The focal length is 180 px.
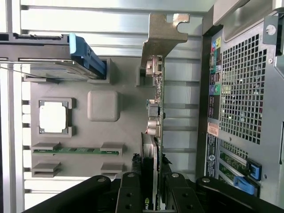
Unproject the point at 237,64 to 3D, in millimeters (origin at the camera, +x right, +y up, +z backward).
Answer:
(116, 54, -209)

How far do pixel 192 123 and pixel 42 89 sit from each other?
0.27 meters

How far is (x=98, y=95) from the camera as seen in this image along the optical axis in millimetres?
158

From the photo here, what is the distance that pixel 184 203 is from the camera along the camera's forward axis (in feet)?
0.25

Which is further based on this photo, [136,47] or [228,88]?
[136,47]

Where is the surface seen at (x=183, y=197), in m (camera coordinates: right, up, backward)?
(0.019, -0.041, -0.081)

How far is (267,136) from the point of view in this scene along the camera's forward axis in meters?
0.16

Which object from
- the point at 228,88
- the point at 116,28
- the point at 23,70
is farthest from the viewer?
the point at 116,28

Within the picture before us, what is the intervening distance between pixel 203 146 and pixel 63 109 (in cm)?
24.0

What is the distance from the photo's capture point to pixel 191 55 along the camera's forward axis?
0.30 m

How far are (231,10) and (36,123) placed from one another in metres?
0.33

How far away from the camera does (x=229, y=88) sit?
229mm

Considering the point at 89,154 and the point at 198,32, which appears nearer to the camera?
the point at 89,154

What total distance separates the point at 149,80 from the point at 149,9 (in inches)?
4.76

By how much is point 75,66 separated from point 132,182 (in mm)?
122

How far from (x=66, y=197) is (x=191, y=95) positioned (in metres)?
0.26

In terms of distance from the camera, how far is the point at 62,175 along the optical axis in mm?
303

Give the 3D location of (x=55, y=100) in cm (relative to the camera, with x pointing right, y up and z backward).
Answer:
(-14.2, 1.4, -28.5)

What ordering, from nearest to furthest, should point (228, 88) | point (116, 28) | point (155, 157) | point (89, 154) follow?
point (155, 157), point (228, 88), point (89, 154), point (116, 28)

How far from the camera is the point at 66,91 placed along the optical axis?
0.965 ft

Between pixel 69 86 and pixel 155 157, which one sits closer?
pixel 155 157

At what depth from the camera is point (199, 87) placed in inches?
11.50

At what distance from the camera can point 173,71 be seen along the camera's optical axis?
0.30 metres
